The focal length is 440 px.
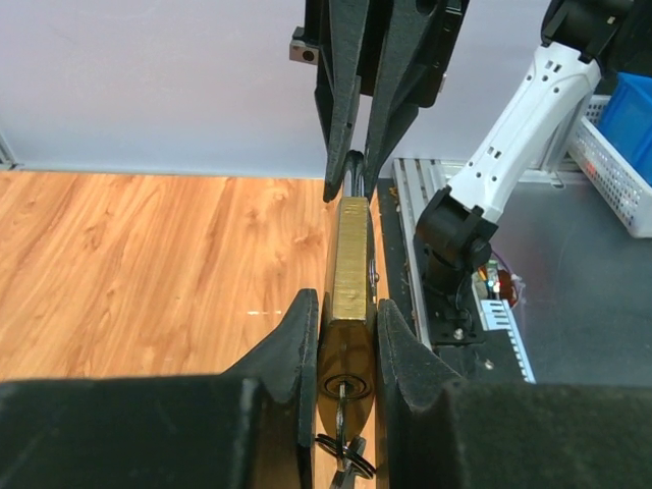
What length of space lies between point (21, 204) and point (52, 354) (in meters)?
0.310

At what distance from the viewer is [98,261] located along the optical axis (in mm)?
632

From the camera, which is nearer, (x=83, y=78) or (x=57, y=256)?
(x=57, y=256)

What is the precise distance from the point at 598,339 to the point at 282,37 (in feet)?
2.051

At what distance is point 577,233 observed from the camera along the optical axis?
686 mm

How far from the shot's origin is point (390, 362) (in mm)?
86

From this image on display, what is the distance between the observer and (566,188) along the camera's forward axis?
0.770m

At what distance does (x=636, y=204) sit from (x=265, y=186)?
595 mm

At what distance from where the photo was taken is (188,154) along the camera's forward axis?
0.836 meters

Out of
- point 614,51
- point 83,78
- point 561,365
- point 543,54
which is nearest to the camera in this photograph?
point 614,51

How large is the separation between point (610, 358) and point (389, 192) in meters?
0.417

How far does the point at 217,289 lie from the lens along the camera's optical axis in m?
0.599

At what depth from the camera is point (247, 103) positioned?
763 mm

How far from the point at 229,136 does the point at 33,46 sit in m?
0.315

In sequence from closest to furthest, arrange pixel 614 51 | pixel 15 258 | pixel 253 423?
pixel 253 423 → pixel 614 51 → pixel 15 258

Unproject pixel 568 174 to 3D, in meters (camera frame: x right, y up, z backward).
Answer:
(0.461, 0.133, -0.802)

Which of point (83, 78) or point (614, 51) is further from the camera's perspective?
point (83, 78)

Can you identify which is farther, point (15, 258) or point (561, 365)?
point (15, 258)

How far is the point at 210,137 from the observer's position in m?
0.810

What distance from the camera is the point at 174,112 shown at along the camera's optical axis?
777 millimetres

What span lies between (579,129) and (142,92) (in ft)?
2.526

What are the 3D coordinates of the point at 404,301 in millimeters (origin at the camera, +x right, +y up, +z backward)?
(109, -77, -596)

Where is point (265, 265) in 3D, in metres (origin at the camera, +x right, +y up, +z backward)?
(-0.085, -0.030, -0.631)
